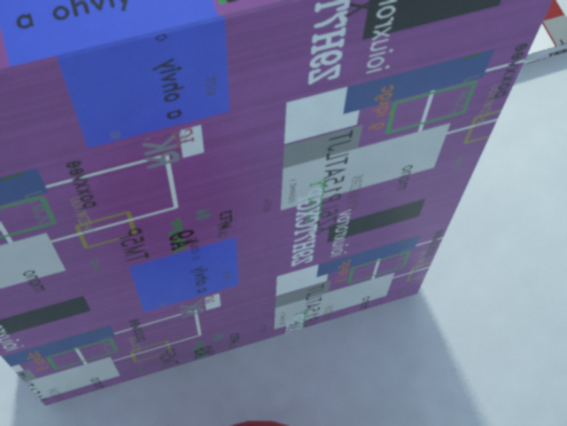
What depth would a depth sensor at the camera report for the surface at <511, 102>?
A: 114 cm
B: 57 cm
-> B
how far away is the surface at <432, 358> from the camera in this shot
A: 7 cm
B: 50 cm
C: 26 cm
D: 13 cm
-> B
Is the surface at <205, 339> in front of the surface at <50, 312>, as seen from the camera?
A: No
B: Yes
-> A
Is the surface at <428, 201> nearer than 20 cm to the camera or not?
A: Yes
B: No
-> B
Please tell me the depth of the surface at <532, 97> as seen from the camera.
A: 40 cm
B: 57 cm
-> B
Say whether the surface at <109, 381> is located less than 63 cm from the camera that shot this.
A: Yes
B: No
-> A
